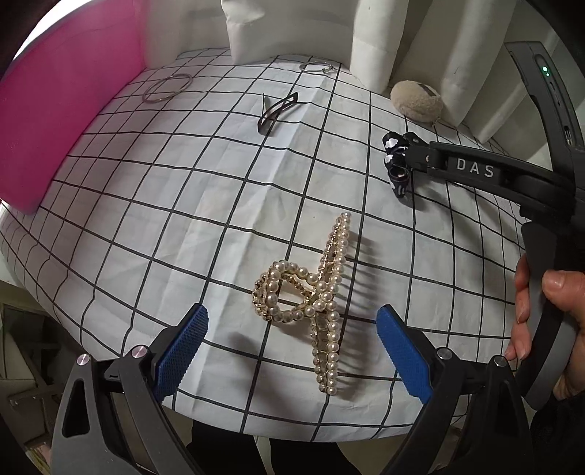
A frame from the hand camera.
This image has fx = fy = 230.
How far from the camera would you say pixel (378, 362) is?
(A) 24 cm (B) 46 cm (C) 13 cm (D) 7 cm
(C) 13 cm
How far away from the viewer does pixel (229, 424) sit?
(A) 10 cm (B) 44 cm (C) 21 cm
(A) 10 cm
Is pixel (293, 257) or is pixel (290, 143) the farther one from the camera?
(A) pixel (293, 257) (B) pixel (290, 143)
(B) pixel (290, 143)
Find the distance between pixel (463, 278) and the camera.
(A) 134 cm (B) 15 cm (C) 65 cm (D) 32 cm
(B) 15 cm
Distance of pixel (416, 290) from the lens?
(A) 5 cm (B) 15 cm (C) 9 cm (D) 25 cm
(B) 15 cm
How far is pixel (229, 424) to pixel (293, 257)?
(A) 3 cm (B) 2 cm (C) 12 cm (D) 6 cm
(C) 12 cm
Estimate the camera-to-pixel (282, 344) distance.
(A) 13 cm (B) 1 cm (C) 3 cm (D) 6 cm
(A) 13 cm
